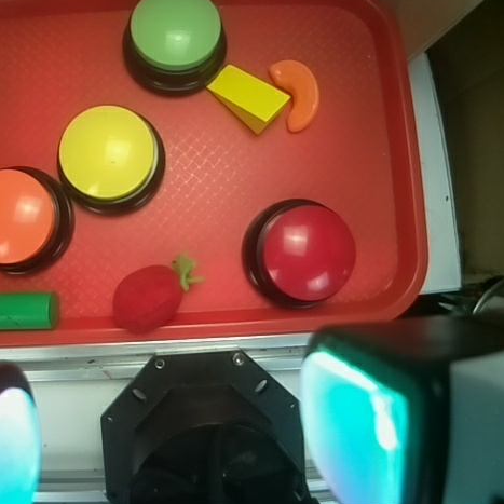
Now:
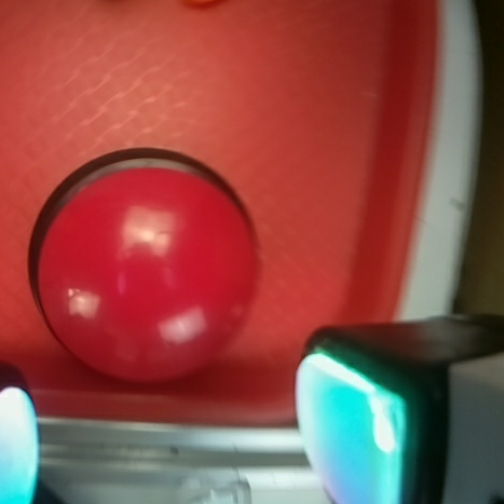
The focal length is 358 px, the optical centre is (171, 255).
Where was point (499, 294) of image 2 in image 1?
[483, 240]
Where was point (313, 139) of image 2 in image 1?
[362, 181]
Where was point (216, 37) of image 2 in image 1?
[306, 144]
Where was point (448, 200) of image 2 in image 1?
[439, 196]
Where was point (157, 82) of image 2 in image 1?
[284, 170]
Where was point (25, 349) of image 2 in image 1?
[243, 306]
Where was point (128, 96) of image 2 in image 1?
[273, 178]
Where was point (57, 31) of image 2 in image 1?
[237, 156]
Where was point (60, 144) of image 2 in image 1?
[247, 205]
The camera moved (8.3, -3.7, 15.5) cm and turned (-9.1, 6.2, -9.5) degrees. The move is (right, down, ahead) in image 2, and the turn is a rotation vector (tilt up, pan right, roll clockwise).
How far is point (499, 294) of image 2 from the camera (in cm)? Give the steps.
Match in image 1: (483, 240)
Lens distortion: too large to triangulate
Estimated depth ≈ 15.9 cm
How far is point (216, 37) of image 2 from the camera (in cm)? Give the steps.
Match in image 1: (306, 144)
Lens distortion: too large to triangulate
Estimated depth ≈ 13.6 cm
